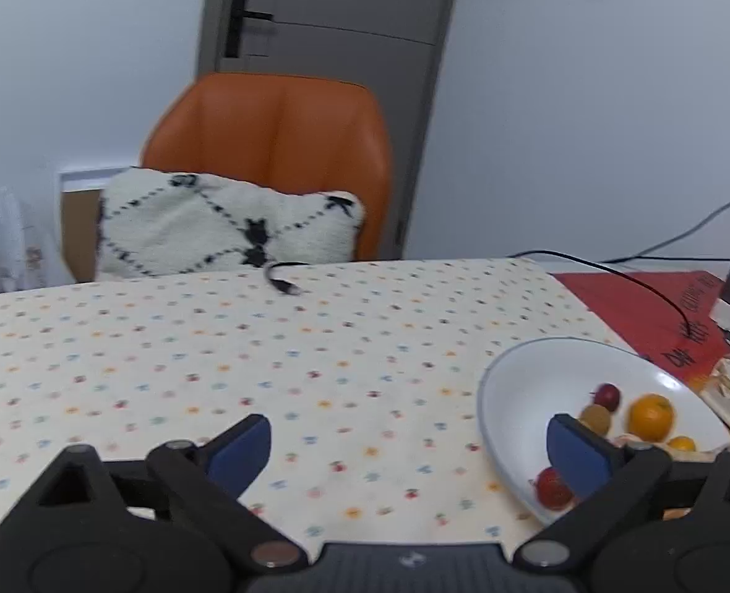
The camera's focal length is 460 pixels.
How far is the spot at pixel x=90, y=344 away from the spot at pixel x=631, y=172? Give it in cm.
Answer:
Close to 107.3 cm.
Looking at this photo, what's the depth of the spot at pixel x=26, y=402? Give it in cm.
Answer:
25.8 cm.
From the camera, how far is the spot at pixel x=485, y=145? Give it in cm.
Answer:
Close to 142.4 cm.
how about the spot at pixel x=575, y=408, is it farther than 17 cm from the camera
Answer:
yes
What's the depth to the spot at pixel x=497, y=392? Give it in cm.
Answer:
Approximately 29.2 cm.
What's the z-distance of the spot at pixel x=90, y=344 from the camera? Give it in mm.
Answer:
It's about 325 mm away.
